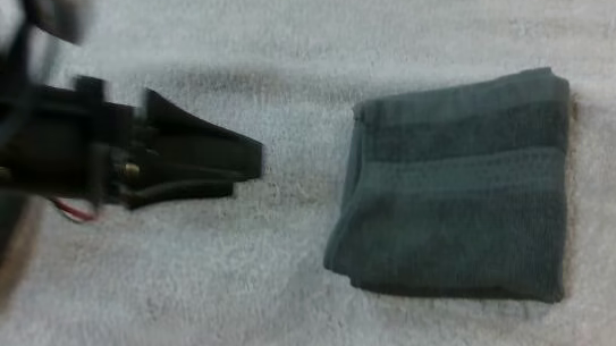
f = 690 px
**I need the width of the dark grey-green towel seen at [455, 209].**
15.0 centimetres

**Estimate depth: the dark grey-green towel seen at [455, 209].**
45.9 centimetres

